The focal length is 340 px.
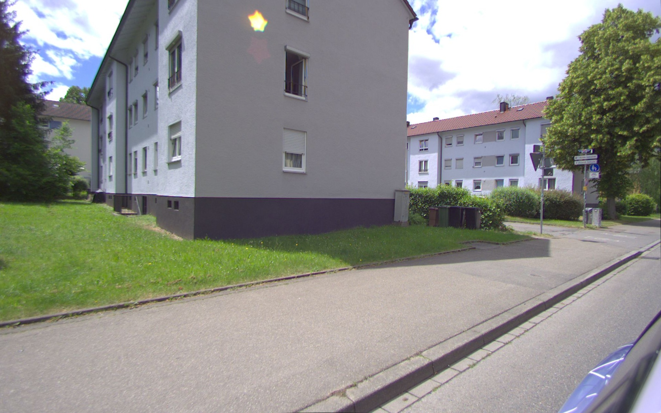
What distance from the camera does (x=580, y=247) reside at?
1064cm

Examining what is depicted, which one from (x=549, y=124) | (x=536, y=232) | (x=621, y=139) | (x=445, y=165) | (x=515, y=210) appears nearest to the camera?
(x=536, y=232)

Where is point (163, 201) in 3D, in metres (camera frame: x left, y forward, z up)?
(5.70, 11.99, 0.03)

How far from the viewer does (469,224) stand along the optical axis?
14034 millimetres

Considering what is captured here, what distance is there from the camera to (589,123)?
85.2ft

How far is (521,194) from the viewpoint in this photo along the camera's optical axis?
2192 centimetres

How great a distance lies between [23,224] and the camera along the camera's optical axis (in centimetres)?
1057

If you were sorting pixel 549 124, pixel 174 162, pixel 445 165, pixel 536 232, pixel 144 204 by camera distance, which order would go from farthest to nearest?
pixel 445 165 > pixel 549 124 > pixel 144 204 > pixel 536 232 > pixel 174 162

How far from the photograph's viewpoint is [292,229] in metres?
11.6

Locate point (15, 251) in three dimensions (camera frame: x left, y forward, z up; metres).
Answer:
(6.12, 6.74, -0.93)

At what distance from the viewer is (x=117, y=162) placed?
810 inches

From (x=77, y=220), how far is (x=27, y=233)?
9.14ft

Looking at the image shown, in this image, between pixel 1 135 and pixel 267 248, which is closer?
pixel 267 248

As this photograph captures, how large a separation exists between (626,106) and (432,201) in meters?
20.8

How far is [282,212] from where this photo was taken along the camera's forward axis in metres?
11.4

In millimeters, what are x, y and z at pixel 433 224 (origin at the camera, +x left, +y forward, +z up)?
(-4658, 14867, -916)

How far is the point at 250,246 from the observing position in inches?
323

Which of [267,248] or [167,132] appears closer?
[267,248]

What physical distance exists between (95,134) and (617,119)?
43153 mm

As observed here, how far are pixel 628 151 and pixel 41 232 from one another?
32221 millimetres

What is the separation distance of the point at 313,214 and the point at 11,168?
20900 millimetres

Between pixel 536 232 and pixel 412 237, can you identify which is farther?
pixel 536 232

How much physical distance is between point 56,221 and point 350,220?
10382 mm
